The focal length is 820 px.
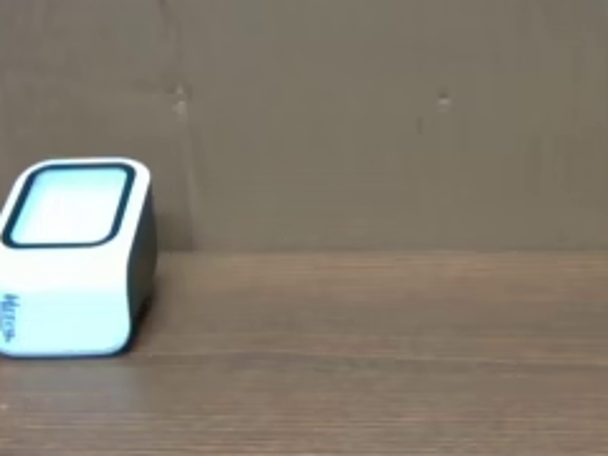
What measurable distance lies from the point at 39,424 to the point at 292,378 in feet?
0.454

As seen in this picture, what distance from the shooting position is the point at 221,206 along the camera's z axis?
655 millimetres

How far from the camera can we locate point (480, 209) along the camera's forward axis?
626 millimetres

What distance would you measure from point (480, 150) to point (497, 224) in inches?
2.40

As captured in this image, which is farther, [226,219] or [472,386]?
[226,219]

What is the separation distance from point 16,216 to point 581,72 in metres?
0.394

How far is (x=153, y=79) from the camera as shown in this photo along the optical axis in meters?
0.624

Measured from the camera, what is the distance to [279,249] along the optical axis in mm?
661

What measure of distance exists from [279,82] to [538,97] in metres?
0.188

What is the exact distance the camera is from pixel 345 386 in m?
0.463

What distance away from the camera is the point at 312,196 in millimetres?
641

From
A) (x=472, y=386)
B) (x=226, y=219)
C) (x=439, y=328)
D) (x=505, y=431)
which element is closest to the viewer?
(x=505, y=431)

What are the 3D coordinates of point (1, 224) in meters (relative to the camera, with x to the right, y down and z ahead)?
(-0.187, -0.001, 0.536)

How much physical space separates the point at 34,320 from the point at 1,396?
0.161ft

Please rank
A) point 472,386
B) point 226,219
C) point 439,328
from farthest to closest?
point 226,219, point 439,328, point 472,386

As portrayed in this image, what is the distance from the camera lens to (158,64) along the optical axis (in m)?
0.620

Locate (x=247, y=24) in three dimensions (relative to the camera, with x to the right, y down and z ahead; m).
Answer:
(-0.038, -0.143, 0.599)

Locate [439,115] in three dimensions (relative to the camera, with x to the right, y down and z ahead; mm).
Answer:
(101, -82, 604)

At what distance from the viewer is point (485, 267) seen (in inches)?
23.79

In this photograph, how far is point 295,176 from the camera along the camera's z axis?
0.637 m

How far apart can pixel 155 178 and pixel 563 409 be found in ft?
1.197

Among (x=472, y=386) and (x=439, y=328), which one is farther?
(x=439, y=328)
